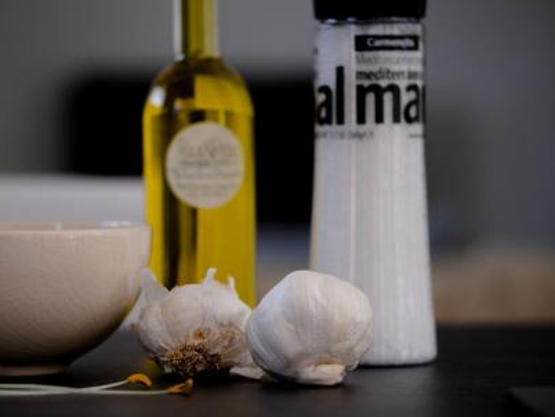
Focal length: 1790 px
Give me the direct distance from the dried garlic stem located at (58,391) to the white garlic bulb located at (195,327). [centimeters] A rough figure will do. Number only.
8
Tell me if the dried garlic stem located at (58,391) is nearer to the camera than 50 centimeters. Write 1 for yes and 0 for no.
0
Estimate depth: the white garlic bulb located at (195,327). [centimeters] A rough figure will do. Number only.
78
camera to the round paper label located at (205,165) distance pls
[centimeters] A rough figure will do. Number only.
89
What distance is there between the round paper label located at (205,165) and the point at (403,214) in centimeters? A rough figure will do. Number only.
11
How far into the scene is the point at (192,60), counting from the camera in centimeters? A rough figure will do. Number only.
92
